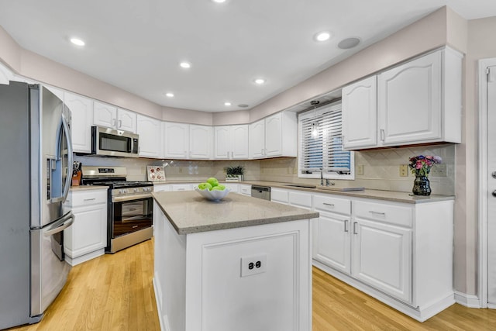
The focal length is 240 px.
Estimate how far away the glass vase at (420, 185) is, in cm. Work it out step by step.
Endpoints: (421, 175), (421, 195)
Physical size ≈ 17.6 cm
Size in the image = 195 - 175 = 20 px
Distance from the camera = focal length * physical size / size in the image = 240 * 17.6 / 20 = 211.2 cm
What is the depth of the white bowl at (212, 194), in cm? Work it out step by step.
Endpoints: (195, 190), (229, 191)
Physical size ≈ 22.3 cm
Size in the image = sqrt((229 - 195)^2 + (191 - 190)^2) = 34 px
Distance from the camera = focal length * physical size / size in the image = 240 * 22.3 / 34 = 157.4 cm
